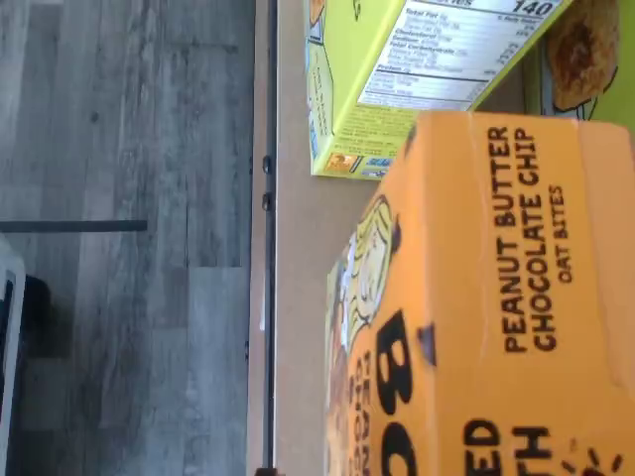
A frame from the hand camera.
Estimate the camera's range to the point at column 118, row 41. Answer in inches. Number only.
43.2
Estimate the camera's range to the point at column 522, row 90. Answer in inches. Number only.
12.7
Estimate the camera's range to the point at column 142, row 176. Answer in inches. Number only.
40.4
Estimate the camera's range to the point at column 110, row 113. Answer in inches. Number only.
41.4
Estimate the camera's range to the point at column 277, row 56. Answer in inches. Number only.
11.9
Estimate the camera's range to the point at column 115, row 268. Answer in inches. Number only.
38.4
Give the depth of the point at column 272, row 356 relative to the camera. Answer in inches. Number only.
10.8
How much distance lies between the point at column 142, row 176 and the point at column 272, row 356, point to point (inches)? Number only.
32.4
